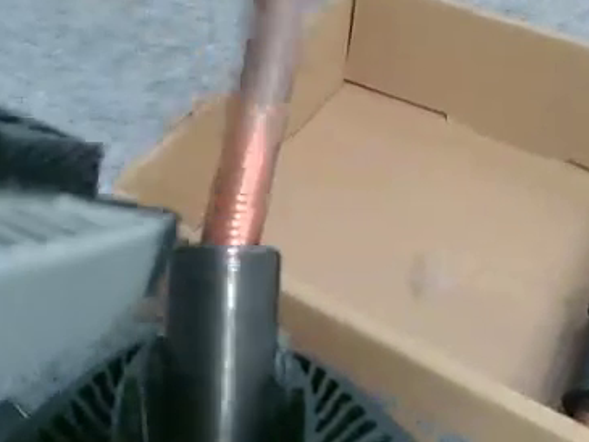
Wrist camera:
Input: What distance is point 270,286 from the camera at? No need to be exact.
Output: About 12 centimetres
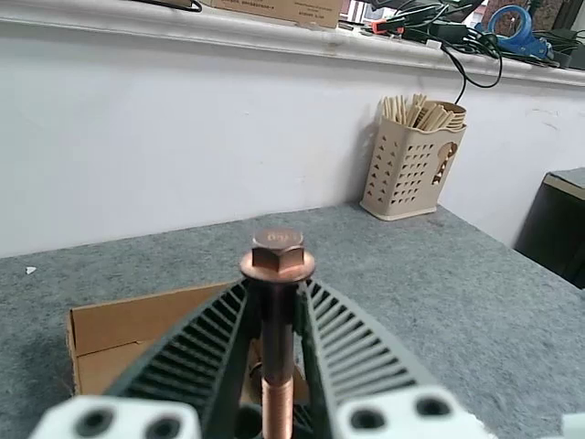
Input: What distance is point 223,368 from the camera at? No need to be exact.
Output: About 9 centimetres
